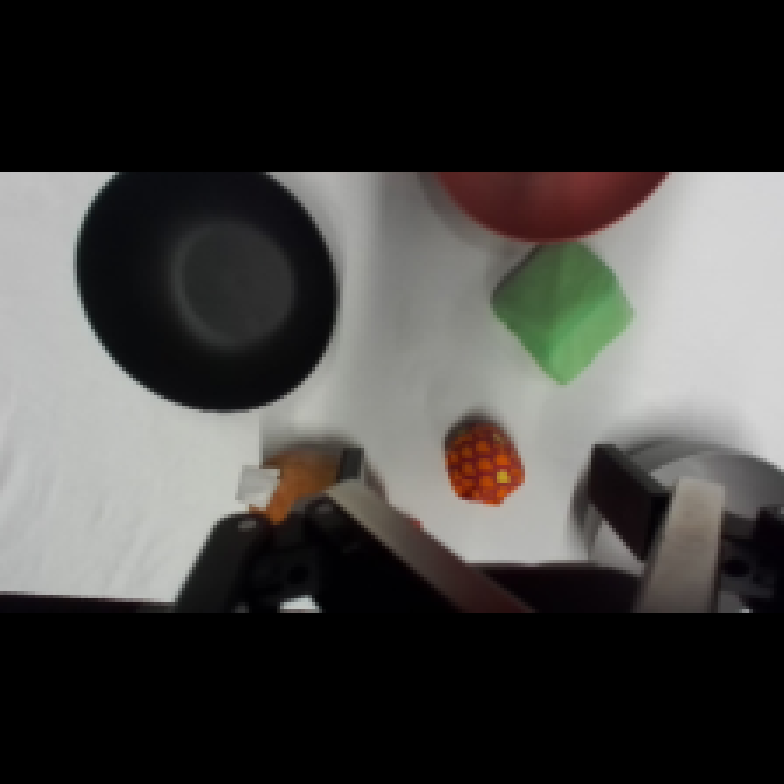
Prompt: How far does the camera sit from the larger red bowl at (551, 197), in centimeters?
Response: 32.6 centimeters.

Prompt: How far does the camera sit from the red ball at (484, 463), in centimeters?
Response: 34.7 centimeters.

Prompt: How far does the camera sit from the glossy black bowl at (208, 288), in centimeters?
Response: 34.9 centimeters.

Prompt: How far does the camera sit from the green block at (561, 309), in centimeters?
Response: 31.8 centimeters.

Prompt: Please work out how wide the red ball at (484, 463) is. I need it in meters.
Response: 0.061 meters or so.

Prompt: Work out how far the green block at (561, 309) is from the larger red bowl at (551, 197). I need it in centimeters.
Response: 8.9 centimeters or so.

